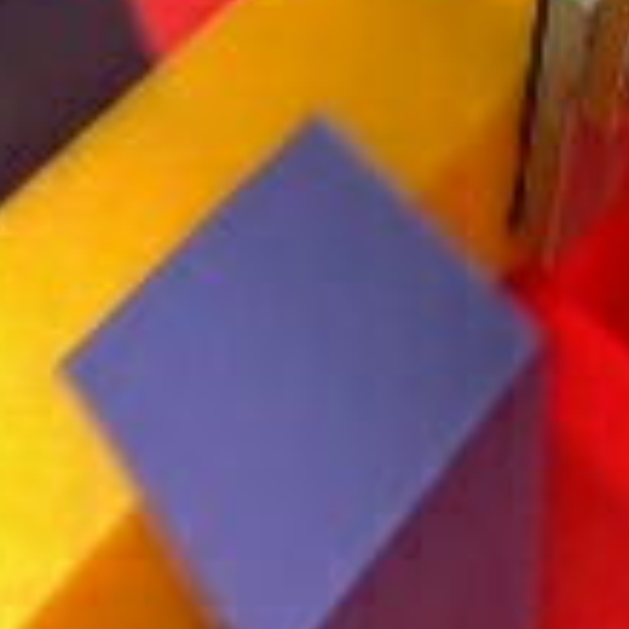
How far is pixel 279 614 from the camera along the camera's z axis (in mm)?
72

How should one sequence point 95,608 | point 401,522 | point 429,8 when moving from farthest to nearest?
point 429,8, point 95,608, point 401,522

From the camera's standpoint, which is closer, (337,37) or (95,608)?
(95,608)

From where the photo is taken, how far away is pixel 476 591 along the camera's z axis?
91 mm

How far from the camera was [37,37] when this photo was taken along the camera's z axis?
117 mm

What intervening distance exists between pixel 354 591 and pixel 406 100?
5.6 cm

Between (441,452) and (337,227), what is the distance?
0.020m

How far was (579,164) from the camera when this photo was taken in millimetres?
118

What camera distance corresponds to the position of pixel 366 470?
0.076 metres

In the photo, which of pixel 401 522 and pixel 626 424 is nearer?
pixel 401 522

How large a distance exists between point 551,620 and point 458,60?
56mm

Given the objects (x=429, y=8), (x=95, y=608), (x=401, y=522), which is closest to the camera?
(x=401, y=522)

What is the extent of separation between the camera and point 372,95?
11.6 cm

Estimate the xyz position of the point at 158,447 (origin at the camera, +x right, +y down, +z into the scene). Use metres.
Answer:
(-0.013, 0.009, 0.080)

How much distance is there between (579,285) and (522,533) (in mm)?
84

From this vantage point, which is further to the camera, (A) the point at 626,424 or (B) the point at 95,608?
(A) the point at 626,424

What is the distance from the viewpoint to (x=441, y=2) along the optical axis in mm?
121

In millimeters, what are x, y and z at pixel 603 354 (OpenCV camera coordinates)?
(43, 5, 132)

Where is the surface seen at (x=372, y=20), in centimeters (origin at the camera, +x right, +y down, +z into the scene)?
(0.8, -3.0, 12.2)

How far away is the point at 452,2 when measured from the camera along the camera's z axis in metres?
0.121

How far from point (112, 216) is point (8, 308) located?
0.56 inches

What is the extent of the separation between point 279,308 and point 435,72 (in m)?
0.044

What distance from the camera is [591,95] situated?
10.9cm
